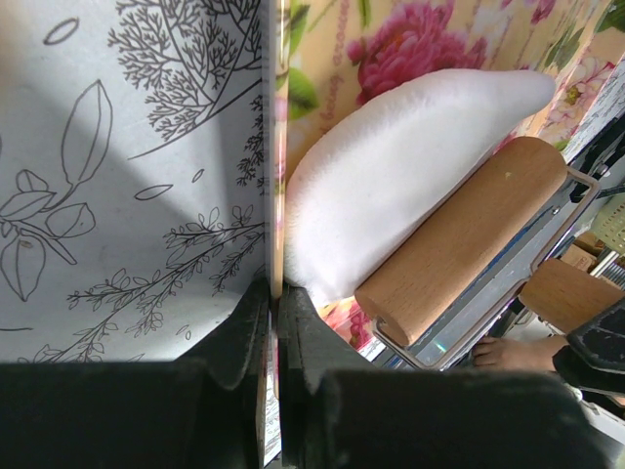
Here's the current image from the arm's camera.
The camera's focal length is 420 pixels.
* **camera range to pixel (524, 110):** 167 mm.
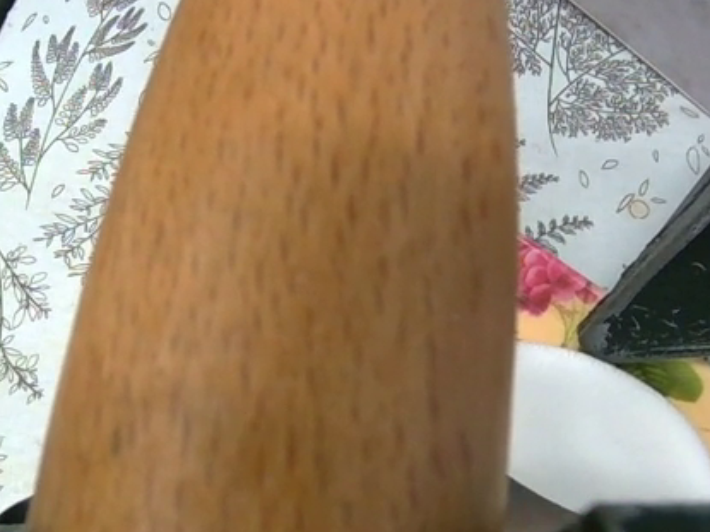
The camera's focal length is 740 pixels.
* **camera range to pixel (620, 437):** 218 mm.
